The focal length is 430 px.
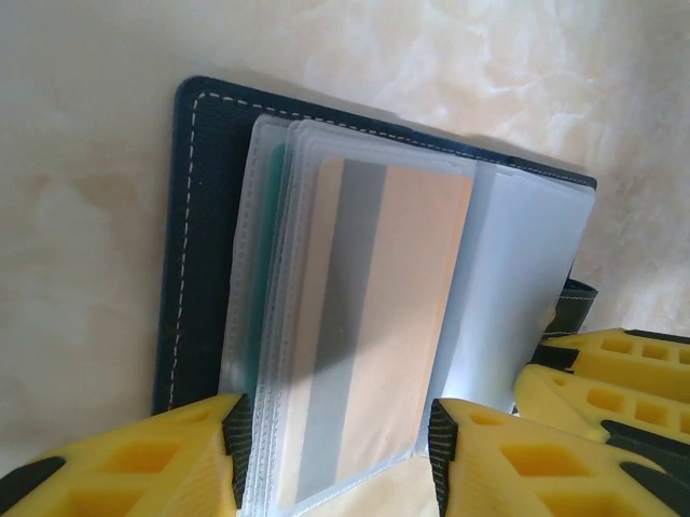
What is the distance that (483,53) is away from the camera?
0.400ft

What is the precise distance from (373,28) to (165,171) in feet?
0.195

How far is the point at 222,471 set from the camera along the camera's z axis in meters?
0.075

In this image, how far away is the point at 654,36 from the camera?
0.170m

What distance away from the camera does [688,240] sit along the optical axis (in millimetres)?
255

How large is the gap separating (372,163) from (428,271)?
0.038 m

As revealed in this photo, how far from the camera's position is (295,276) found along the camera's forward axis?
9.0cm

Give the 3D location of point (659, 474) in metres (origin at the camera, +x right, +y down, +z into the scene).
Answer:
(0.046, 0.031, 0.061)

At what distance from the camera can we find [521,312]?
14.9 centimetres

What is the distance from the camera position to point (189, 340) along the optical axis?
0.306ft

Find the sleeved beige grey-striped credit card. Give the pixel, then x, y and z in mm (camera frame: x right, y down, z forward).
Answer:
[399,301], at (16, 10, 113)

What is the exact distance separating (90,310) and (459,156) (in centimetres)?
10.4

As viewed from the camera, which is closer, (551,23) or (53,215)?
(53,215)

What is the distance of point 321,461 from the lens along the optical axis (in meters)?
0.112

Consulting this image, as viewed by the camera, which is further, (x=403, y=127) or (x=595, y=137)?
(x=595, y=137)

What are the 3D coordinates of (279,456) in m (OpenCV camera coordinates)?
(-0.014, 0.046, 0.101)

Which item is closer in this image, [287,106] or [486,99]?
[287,106]
